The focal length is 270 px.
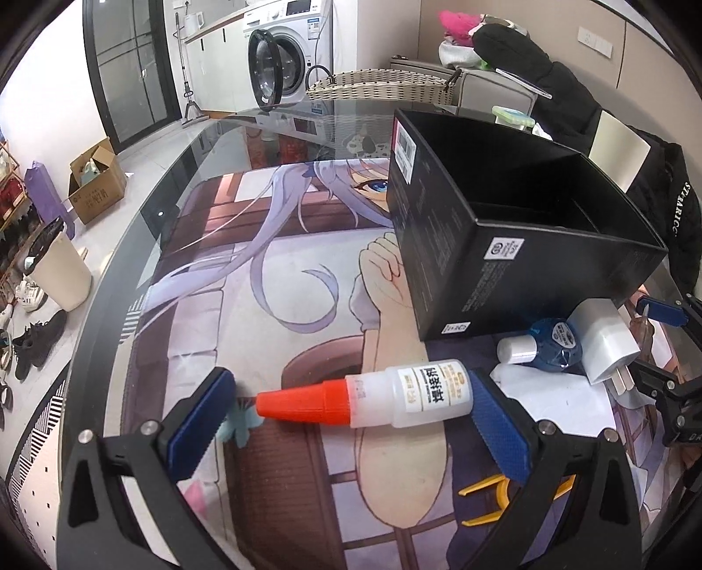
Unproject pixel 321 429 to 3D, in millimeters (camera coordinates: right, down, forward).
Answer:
(-12, 58, 103)

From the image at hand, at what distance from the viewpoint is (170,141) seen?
1.574 m

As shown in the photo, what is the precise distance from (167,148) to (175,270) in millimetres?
2130

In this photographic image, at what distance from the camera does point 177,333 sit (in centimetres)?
12.8

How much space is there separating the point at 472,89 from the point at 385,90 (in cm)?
28.1

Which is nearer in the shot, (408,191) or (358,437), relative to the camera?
(358,437)

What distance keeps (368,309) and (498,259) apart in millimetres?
74

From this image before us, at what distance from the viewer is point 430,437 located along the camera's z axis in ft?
0.329

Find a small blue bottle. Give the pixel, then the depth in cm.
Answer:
(553, 342), 10.5 cm

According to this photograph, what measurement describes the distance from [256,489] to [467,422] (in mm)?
97

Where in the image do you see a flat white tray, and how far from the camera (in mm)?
(549, 408), 88 mm

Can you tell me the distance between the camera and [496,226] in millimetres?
68

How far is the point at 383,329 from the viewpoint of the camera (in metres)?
0.132

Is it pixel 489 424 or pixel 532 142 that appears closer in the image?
pixel 489 424

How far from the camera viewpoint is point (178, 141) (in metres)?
1.541

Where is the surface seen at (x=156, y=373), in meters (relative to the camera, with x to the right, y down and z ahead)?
(-0.103, 0.044, 0.112)

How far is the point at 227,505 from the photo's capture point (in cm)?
7.8

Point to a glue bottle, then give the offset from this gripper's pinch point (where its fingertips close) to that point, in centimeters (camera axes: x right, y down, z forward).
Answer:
(413,395), offset (2.4, 0.4, -3.7)

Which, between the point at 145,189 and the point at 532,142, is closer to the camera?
the point at 532,142

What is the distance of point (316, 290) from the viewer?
0.146 metres
